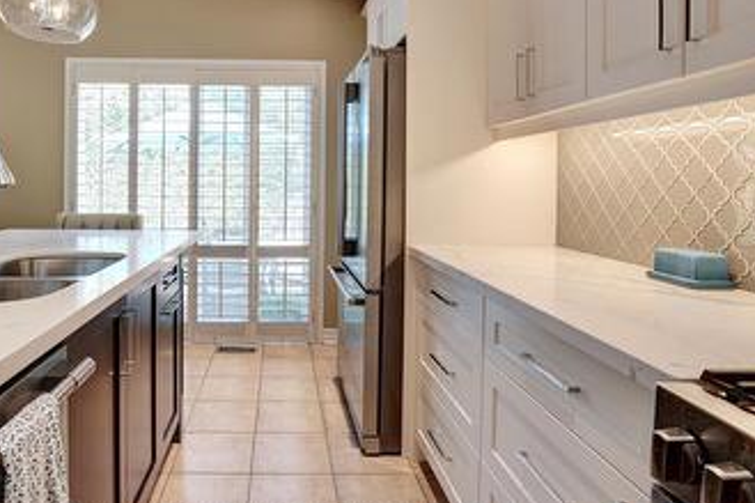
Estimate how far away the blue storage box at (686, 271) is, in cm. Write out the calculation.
Edges: (647, 272), (735, 284)
Actual size ≈ 23.3 cm
Size in pixels = √((735 - 647)² + (284 - 272)²) = 89 px
Focal length ≈ 620 px
Depth = focal length · actual size / size in pixels = 620 · 23.3 / 89 = 162.3 cm
